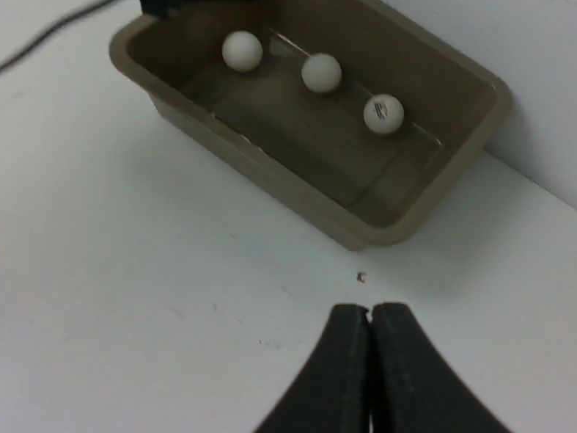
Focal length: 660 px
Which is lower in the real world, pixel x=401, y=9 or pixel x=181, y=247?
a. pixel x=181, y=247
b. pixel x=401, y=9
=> a.
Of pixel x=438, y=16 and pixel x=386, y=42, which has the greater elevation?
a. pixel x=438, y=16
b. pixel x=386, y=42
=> a.
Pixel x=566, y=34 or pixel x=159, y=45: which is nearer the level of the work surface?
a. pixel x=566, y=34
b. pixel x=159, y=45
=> b.
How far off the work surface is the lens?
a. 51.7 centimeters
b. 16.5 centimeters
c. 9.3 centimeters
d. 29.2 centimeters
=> a.
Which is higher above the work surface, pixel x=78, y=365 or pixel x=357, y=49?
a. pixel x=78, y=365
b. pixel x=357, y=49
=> b.
